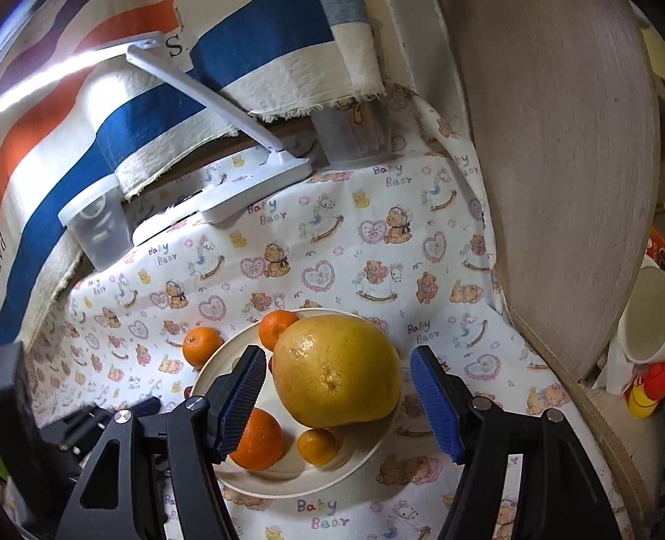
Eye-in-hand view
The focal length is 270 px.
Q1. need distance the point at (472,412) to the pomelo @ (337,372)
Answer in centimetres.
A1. about 8.7 centimeters

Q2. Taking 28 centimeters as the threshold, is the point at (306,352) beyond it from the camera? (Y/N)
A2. N

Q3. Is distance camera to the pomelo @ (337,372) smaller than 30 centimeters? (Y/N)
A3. Y

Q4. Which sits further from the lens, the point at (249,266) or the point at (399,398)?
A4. the point at (249,266)

